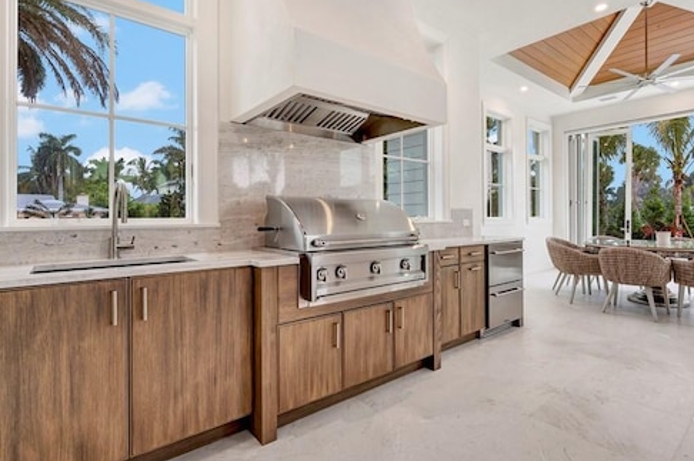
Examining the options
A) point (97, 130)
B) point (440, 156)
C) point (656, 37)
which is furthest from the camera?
point (656, 37)

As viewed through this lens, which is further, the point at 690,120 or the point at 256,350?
the point at 690,120

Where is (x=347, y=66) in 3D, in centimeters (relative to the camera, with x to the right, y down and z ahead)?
(1, -93, 210)

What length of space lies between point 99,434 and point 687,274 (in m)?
4.92

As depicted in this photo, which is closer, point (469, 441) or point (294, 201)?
point (469, 441)

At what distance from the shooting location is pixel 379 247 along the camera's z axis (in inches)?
95.4

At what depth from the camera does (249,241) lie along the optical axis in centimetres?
265

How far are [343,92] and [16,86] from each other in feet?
5.48

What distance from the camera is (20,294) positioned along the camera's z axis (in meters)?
1.51

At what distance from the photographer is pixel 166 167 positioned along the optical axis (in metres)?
2.47

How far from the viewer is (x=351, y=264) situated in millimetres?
2258

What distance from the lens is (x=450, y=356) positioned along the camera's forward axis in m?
3.07

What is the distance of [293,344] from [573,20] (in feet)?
14.1

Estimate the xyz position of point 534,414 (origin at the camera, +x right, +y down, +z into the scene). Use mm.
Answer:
(1081, 1052, 2133)

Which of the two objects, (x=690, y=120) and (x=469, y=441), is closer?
(x=469, y=441)

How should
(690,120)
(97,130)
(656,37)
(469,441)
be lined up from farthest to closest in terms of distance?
(690,120), (656,37), (97,130), (469,441)

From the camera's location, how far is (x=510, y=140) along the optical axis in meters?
6.39

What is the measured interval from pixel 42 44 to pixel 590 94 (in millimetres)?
7156

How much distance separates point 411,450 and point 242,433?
0.92 metres

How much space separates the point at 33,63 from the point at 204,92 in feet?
2.75

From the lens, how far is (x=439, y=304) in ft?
9.28

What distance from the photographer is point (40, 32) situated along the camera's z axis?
6.93 feet

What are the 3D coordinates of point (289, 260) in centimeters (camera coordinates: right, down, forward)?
(-30, 16, 206)
